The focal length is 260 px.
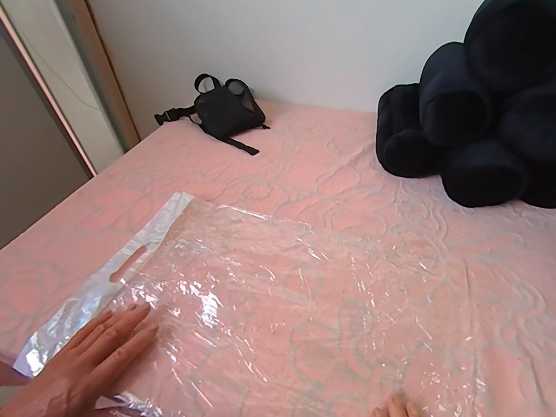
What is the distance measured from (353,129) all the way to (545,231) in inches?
17.67

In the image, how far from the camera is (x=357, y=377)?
0.971 ft

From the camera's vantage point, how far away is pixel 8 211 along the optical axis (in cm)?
77.8

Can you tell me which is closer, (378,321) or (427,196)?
(378,321)

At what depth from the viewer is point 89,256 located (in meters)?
0.397

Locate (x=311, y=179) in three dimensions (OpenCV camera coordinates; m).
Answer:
(0.070, -0.062, 0.552)

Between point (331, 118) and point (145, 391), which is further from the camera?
point (331, 118)

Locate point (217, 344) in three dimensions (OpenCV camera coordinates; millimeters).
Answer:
(-73, 166, 319)

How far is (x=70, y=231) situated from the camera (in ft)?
1.409

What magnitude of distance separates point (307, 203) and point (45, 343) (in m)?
0.421

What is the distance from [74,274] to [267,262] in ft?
0.906

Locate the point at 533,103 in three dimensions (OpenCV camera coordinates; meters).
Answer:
(0.382, -0.157, 0.391)

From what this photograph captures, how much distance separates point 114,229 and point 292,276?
0.309 metres

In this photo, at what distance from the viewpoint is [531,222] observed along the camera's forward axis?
47.0 cm

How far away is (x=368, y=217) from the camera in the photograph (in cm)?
47.9

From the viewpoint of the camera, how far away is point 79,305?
0.343 metres

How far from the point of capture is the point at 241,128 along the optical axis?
2.253 feet

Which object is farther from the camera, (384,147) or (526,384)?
(384,147)

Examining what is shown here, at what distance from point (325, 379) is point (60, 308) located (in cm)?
34.6

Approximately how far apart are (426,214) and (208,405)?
0.453 m

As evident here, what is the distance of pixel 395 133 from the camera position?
0.530 meters

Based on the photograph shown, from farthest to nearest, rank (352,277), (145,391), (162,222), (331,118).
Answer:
(331,118) > (162,222) > (352,277) > (145,391)

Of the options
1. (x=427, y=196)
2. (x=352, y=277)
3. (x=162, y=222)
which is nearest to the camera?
(x=352, y=277)
